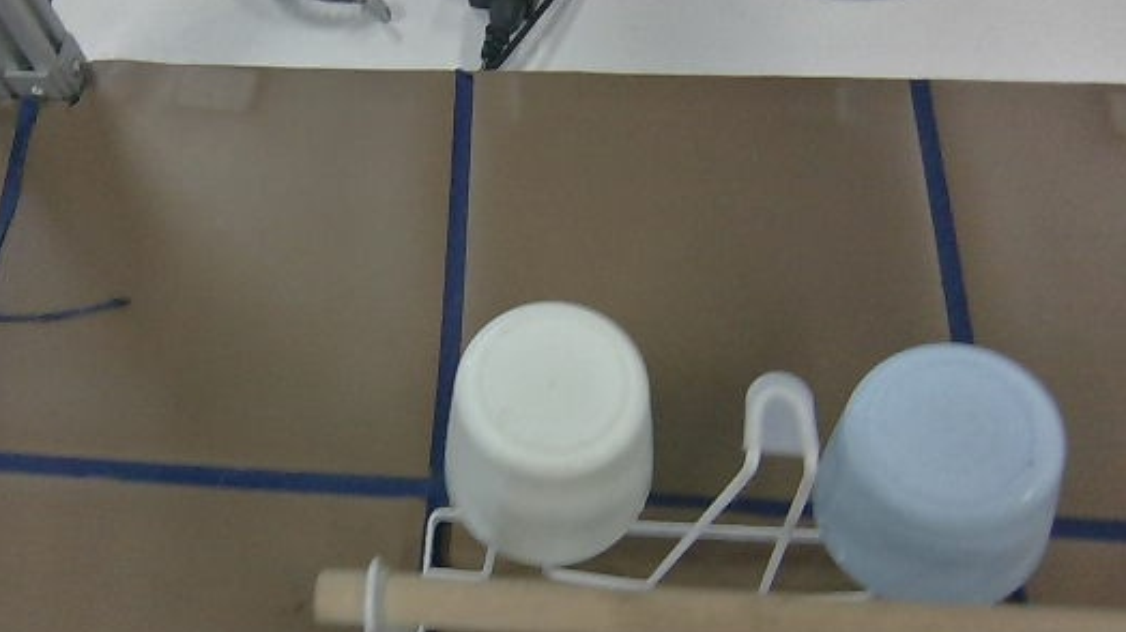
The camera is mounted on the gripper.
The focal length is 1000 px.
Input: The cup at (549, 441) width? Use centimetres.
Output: 6.0cm.
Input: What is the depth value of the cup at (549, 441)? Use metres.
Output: 0.288m.
